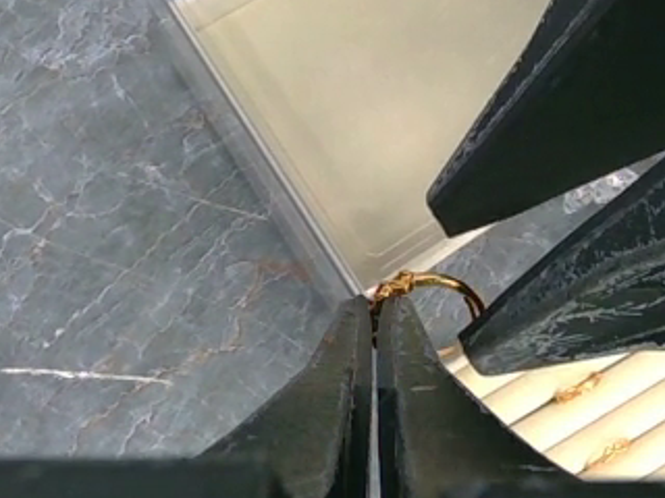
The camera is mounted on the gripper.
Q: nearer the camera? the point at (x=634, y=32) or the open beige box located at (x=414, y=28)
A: the point at (x=634, y=32)
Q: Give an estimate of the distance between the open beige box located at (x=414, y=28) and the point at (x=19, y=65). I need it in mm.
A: 172 millimetres
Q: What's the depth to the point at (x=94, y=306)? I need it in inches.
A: 13.6 inches
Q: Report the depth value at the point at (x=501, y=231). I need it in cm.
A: 36.1 centimetres
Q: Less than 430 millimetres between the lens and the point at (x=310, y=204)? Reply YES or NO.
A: YES
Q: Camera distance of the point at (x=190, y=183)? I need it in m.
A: 0.357 metres
